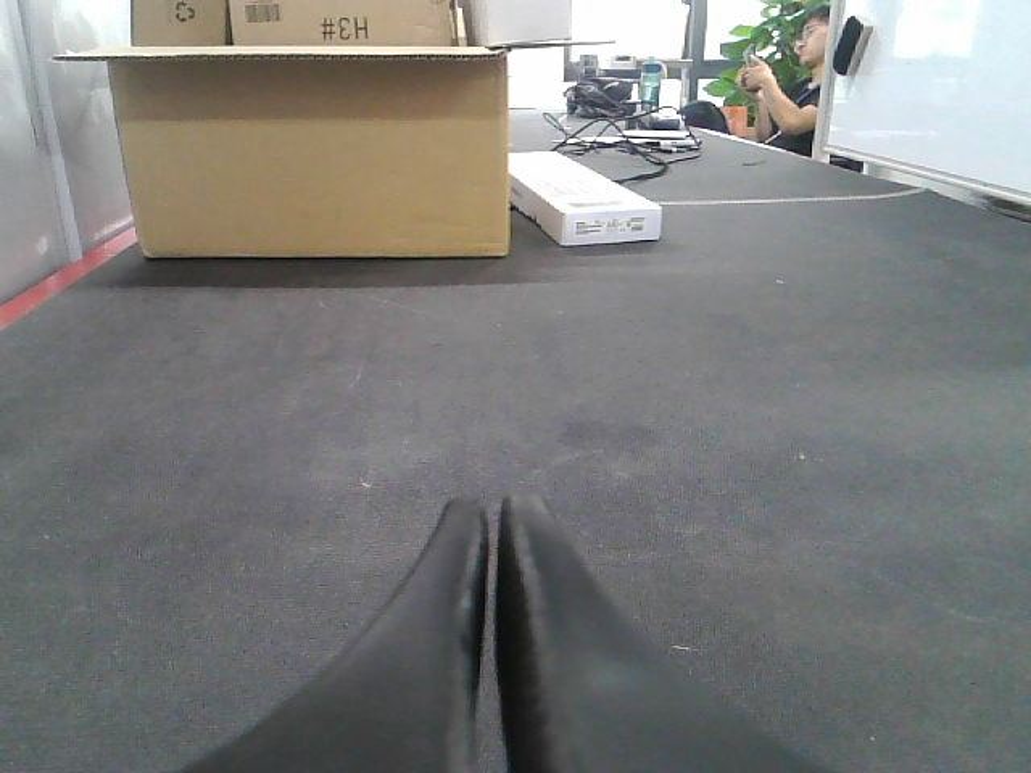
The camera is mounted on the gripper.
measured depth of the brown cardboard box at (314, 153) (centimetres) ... 92.4
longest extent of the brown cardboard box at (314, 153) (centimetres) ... 44.2
